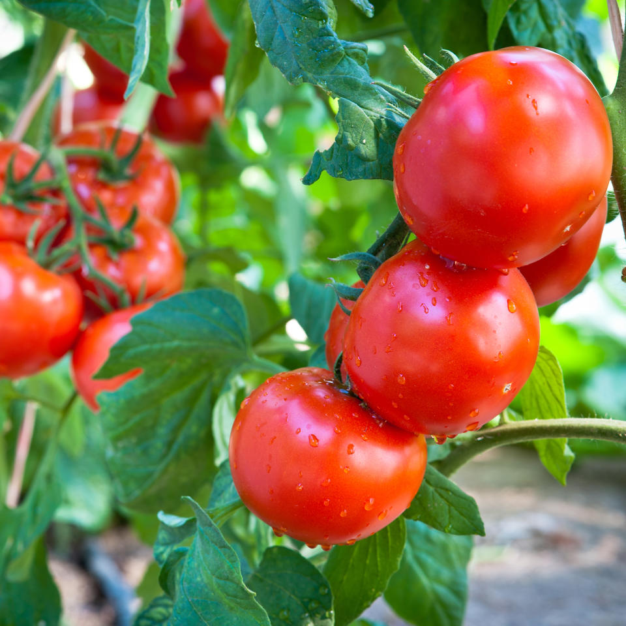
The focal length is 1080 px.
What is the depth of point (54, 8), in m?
0.47
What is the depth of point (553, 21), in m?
0.48
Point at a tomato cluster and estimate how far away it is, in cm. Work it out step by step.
Position in the image: (437, 297)
Opposite edges: (293, 536), (578, 70)
Size in the image = sqrt((578 - 293)^2 + (536 - 70)^2) = 546 px
Real size: about 17.1 cm
Distance = focal length * real size / size in the image = 1080 * 17.1 / 546 = 33.8 cm
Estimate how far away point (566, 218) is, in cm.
32.8
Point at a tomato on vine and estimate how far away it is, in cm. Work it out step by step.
Position in the image: (503, 158)
Opposite edges: (426, 244), (581, 72)
Size in the image = sqrt((581 - 426)^2 + (244 - 72)^2) = 232 px
Real size: about 6.9 cm
Distance = focal length * real size / size in the image = 1080 * 6.9 / 232 = 32.1 cm
